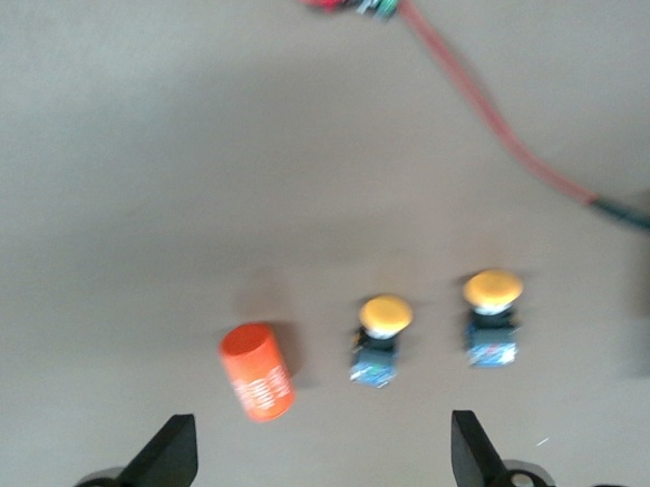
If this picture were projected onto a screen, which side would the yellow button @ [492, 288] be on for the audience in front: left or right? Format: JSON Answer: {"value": "right"}
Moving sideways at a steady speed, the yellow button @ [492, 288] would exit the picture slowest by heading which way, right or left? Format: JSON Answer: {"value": "left"}
